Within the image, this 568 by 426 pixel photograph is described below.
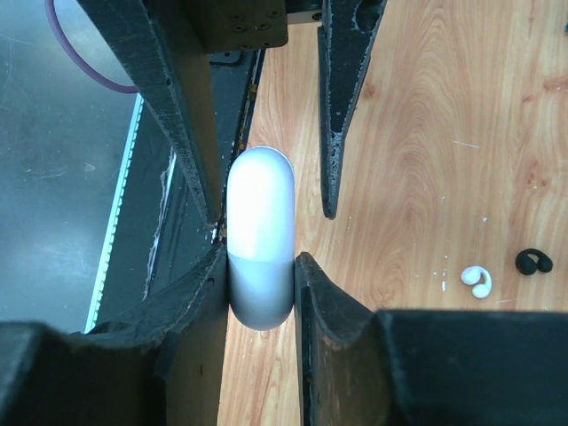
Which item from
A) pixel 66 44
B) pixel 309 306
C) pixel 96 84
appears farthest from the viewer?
pixel 96 84

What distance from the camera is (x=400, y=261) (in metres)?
0.36

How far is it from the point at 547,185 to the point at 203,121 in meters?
0.32

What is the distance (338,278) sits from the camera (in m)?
0.37

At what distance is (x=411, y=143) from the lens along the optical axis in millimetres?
365

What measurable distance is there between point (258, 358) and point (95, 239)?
22.6cm

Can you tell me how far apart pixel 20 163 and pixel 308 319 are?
1.663 feet

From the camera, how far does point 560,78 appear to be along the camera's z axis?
0.34 m

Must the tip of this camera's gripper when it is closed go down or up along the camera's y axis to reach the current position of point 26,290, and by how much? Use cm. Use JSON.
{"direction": "down", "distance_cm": 7.4}

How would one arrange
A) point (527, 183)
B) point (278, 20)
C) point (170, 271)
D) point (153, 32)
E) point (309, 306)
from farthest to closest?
point (170, 271) > point (527, 183) > point (278, 20) > point (153, 32) > point (309, 306)

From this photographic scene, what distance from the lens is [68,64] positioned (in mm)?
458

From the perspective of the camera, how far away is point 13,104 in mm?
470

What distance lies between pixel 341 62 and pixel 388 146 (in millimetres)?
265

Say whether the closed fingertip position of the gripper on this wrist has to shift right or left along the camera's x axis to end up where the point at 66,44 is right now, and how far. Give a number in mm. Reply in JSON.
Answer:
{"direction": "left", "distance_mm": 169}

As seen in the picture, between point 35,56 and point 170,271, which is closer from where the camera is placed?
point 170,271

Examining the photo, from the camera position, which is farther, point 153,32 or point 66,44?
point 66,44

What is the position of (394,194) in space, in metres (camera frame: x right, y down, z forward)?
(0.105, -0.017, 0.364)

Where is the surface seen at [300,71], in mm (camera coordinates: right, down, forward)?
(17, -148, 396)

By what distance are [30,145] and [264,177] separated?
0.45 meters

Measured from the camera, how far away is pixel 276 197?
0.13m

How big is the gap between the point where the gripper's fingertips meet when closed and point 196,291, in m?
0.05

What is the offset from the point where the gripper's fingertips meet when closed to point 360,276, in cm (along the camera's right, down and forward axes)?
(8.1, 4.3, 21.4)

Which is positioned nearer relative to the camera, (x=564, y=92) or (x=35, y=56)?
(x=564, y=92)

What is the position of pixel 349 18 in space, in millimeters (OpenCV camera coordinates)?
(19, -56, 109)

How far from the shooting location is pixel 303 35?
399 millimetres

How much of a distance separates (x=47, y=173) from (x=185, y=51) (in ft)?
1.31

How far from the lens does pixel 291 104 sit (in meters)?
0.39
